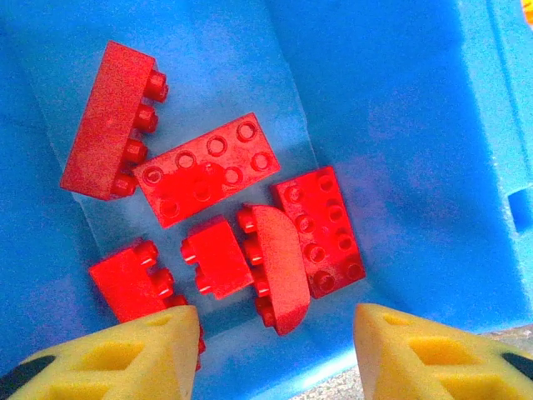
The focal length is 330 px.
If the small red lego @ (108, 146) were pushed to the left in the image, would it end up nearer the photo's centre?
no
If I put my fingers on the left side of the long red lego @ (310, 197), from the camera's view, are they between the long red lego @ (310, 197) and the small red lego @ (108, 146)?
yes
